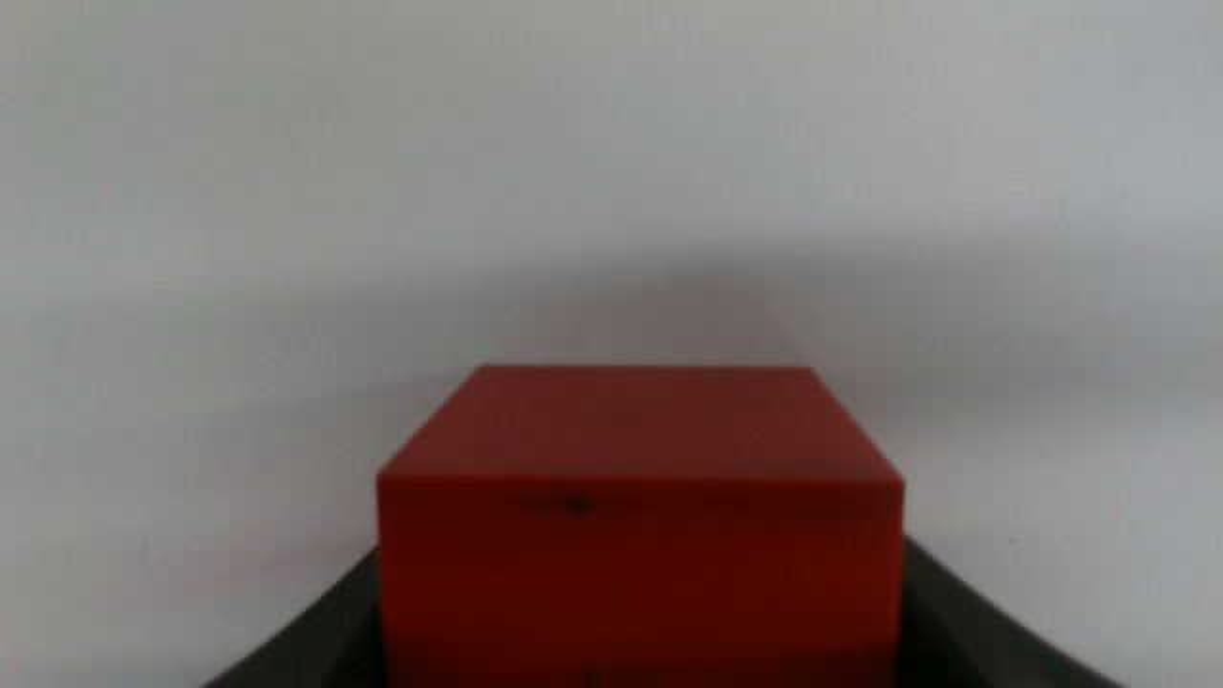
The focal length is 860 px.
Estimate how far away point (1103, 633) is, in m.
0.14
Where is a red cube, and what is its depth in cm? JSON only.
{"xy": [639, 515], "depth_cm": 8.6}
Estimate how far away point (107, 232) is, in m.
0.13
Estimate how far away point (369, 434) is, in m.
0.14
